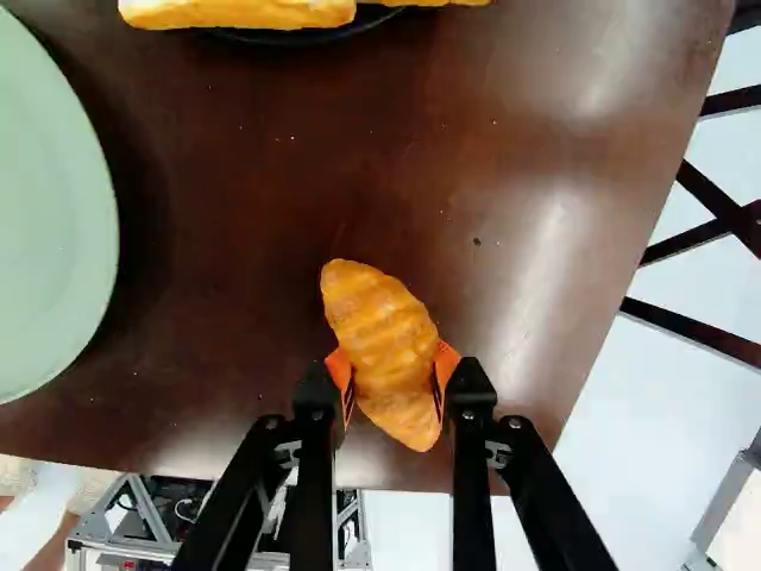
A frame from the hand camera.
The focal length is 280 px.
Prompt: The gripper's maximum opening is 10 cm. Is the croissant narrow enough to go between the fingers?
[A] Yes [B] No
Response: [A] Yes

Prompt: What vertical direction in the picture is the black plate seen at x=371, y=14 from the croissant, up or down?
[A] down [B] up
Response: [B] up

